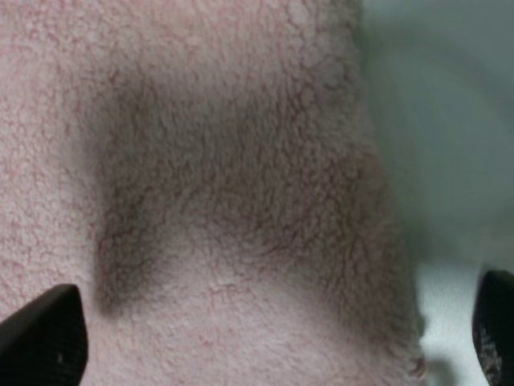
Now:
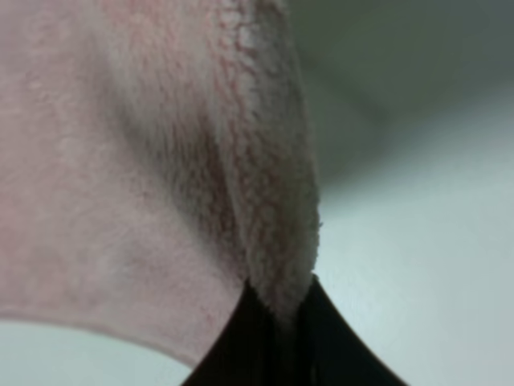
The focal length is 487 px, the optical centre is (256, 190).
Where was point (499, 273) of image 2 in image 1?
out of view
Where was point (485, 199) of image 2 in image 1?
out of view
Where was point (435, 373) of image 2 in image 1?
out of view
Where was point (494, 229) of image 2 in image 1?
out of view
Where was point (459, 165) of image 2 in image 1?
out of view
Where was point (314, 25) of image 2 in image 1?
[377, 79]
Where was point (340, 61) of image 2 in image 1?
[418, 130]
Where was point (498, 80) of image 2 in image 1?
out of view
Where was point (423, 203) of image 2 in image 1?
out of view
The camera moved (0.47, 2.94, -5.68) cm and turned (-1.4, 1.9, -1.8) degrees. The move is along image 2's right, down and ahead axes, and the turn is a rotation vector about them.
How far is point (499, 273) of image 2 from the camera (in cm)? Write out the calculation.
Match in image 1: out of view, so can't triangulate
Estimated depth ≈ 18.0 cm
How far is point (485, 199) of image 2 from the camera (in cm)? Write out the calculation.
Match in image 1: out of view, so can't triangulate
Estimated depth ≈ 17.3 cm
